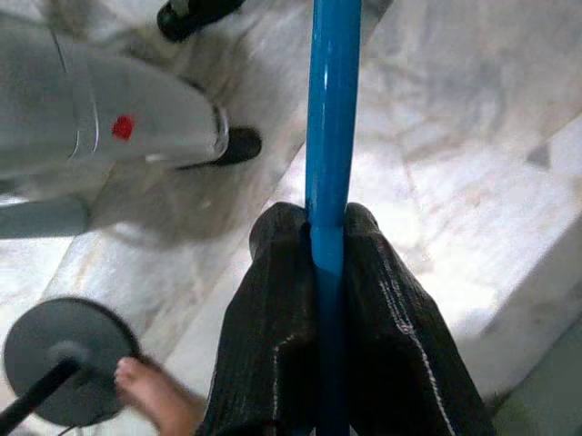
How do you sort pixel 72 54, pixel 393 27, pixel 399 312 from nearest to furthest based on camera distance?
pixel 399 312, pixel 72 54, pixel 393 27

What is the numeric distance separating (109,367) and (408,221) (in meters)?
0.689

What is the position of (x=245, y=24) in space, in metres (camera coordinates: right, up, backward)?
(-0.081, 0.340, -0.661)

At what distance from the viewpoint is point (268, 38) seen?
663mm

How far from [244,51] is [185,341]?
1.897 feet

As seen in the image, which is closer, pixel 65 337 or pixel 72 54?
pixel 72 54

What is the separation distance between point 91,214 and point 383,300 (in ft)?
2.590

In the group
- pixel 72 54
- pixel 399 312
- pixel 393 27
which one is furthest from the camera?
pixel 393 27

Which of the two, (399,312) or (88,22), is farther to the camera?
(88,22)

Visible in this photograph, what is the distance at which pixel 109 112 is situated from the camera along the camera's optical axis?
230mm

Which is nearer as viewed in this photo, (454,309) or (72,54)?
(72,54)

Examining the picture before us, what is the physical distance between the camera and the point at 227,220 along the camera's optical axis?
0.717 metres

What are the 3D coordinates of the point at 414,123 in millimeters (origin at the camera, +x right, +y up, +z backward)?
(232, 171, -692)

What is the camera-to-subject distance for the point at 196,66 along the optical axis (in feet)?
2.232

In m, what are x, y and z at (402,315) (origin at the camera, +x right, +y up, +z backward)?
(0.019, -0.017, -0.061)

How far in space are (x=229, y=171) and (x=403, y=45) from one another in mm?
393

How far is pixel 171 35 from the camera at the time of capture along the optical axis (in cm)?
67.9

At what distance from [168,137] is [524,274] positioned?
737mm

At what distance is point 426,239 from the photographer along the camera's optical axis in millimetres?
728

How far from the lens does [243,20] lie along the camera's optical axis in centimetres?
66.0

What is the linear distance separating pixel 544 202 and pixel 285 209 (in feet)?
2.613

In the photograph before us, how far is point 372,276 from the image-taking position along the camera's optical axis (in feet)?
0.225

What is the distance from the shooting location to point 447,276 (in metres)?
0.739
